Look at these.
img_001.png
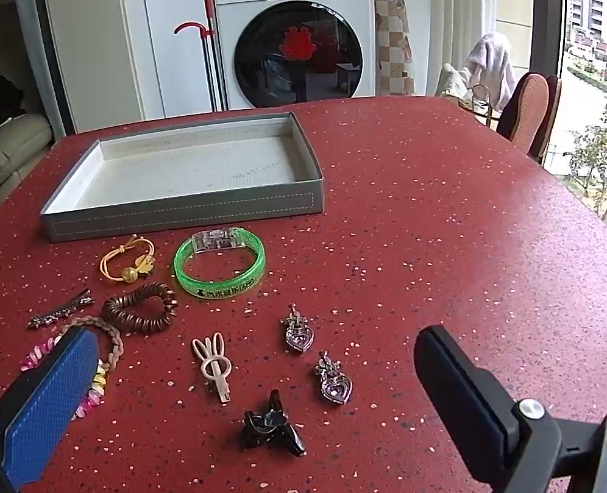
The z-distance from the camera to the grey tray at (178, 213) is 33.7 centimetres.
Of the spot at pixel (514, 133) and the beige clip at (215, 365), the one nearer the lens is the beige clip at (215, 365).
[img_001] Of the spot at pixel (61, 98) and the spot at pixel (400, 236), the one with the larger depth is the spot at pixel (61, 98).
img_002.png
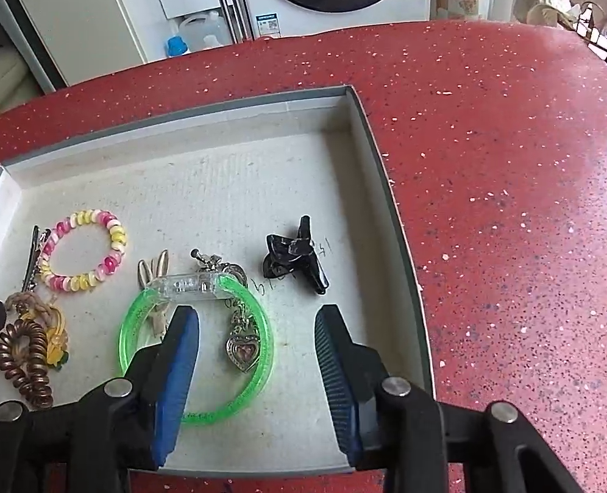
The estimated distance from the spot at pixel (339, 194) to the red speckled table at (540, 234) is 12.8 centimetres.
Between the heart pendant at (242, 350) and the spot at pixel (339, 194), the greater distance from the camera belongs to the spot at pixel (339, 194).
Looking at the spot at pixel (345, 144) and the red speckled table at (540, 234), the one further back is the spot at pixel (345, 144).
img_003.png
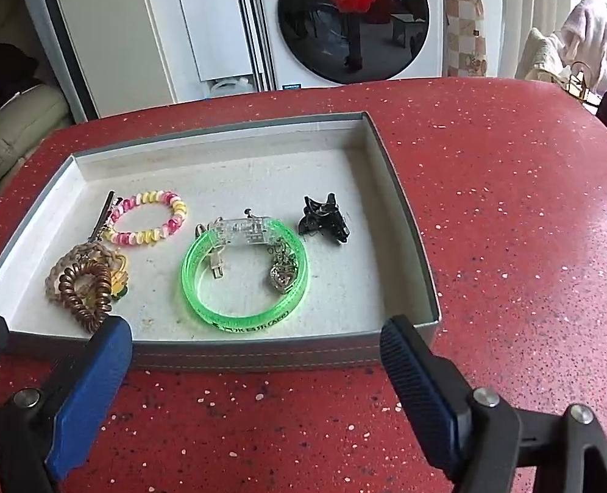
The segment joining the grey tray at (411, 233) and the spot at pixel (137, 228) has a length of 20.2 centimetres.
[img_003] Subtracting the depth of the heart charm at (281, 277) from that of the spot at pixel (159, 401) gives -4.7 centimetres.
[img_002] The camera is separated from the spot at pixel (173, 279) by 18.0 centimetres.
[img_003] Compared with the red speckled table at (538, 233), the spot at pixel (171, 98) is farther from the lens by 70.5 centimetres.
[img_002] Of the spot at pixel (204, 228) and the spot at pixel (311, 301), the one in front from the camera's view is the spot at pixel (311, 301).
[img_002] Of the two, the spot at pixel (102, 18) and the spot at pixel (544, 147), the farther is the spot at pixel (102, 18).
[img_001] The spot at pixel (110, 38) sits 90.2 centimetres from the camera.
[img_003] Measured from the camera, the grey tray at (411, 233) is 21.0 centimetres away.
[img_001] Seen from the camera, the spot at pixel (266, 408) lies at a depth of 20.6 centimetres.
